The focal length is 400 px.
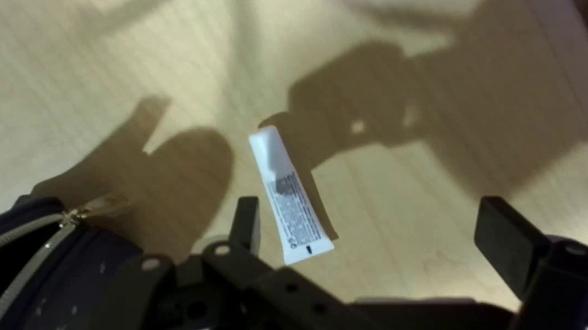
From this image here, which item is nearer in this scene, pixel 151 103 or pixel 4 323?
pixel 4 323

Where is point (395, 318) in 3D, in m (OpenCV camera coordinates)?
(0.023, 0.035, 0.090)

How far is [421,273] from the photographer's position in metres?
0.212

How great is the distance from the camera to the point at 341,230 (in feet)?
0.675

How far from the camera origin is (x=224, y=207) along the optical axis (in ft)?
0.658

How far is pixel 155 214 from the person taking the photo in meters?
0.199

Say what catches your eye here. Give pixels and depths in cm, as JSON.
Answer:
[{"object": "purse", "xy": [50, 309], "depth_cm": 13.3}, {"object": "tube", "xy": [290, 196], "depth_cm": 19.2}]

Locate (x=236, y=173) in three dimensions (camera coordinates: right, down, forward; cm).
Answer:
(-2.8, 0.4, 19.8)

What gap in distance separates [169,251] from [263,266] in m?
0.112

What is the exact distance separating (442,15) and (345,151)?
0.077 meters

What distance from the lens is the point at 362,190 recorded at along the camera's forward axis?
202mm

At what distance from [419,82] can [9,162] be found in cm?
19.8

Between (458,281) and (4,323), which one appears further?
(458,281)

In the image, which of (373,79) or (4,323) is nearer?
(4,323)

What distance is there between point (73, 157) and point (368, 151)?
141mm

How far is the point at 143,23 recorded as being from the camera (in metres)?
0.183

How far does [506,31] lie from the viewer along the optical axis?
0.190 m

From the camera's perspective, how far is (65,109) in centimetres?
18.8
